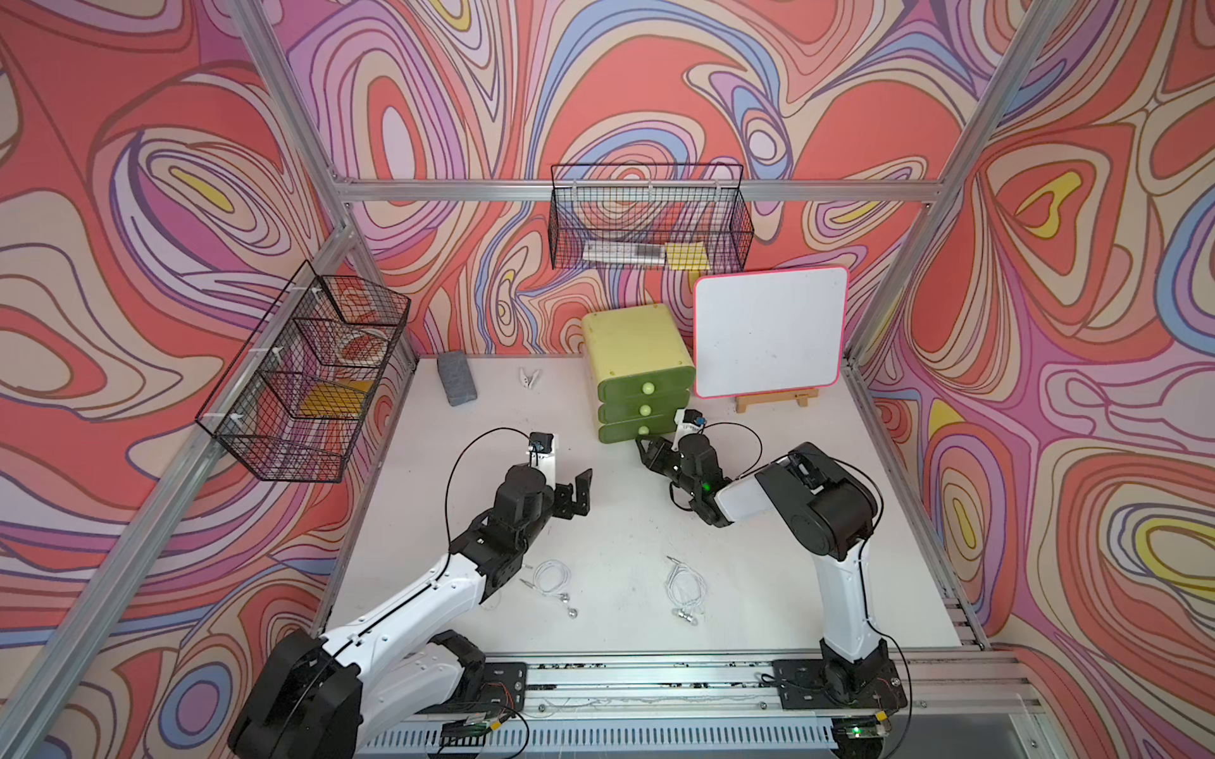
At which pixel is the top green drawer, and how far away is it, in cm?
(652, 383), 90.5 cm
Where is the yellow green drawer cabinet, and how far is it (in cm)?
(638, 355), 93.0 cm
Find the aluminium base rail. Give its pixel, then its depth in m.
(581, 705), 0.737 m
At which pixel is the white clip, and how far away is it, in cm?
(527, 381), 114.3 cm
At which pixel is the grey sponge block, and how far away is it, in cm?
(460, 386), 114.1 cm
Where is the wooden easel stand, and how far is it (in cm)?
(803, 397), 108.6 cm
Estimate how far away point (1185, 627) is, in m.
0.55
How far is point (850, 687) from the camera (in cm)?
65.9
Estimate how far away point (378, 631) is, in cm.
46.6
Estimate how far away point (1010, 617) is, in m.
0.79
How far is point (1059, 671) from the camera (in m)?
0.70
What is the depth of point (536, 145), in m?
0.87
